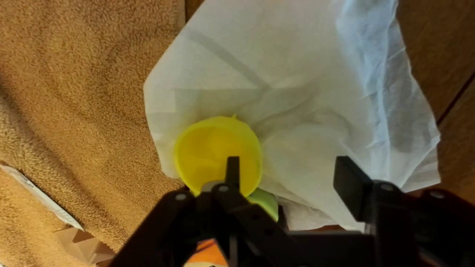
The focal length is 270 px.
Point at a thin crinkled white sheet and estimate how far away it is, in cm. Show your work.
Position in the image: (297, 104)
Endpoints: (146, 114), (433, 114)
Size in pixels = 433 − 146 = 287 px
Real size ≈ 18.5 cm
Depth = focal length × real size ÷ size in pixels = 270 × 18.5 ÷ 287 = 17.4 cm
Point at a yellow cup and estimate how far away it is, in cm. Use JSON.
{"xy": [215, 145], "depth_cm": 17.7}
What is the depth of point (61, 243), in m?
0.284
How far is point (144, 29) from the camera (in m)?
0.171
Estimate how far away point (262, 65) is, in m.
0.168
